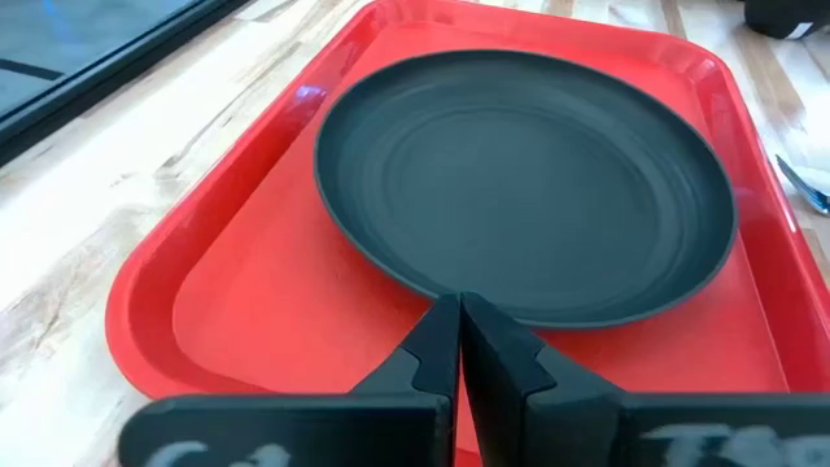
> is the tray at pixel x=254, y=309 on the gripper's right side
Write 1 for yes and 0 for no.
0
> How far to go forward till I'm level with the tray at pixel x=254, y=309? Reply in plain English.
The axial distance from the jaws to the tray at pixel x=254, y=309 is 97 mm.
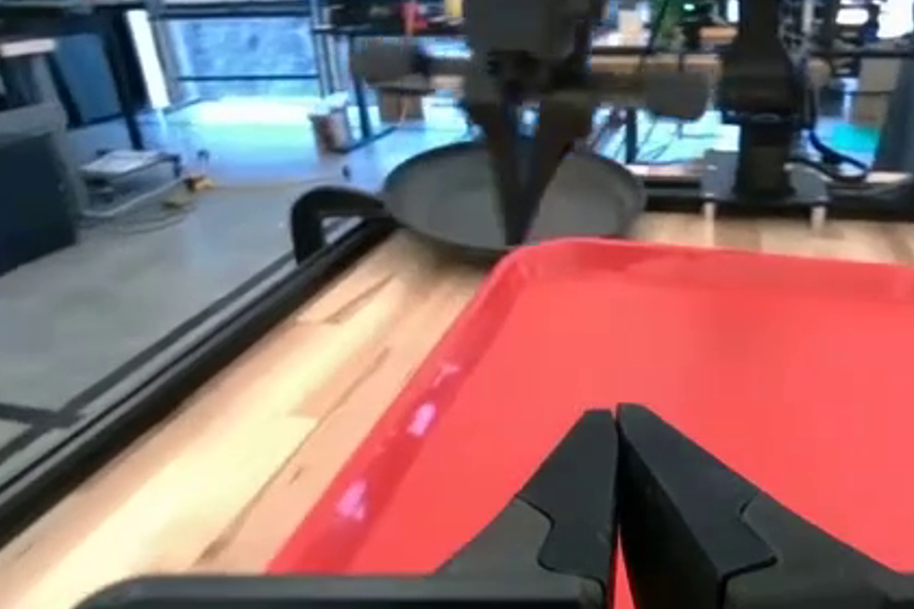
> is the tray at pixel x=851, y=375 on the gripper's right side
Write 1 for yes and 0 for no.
1
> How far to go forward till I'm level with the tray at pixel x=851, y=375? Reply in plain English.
The axial distance from the jaws to the tray at pixel x=851, y=375 is 300 mm.
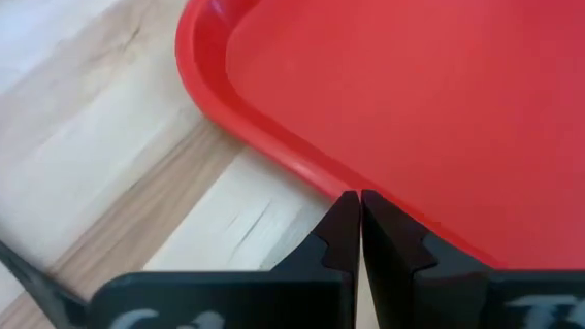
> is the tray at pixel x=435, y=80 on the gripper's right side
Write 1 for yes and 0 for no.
1
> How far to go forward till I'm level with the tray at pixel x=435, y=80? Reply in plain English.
The axial distance from the jaws to the tray at pixel x=435, y=80 is 101 mm.
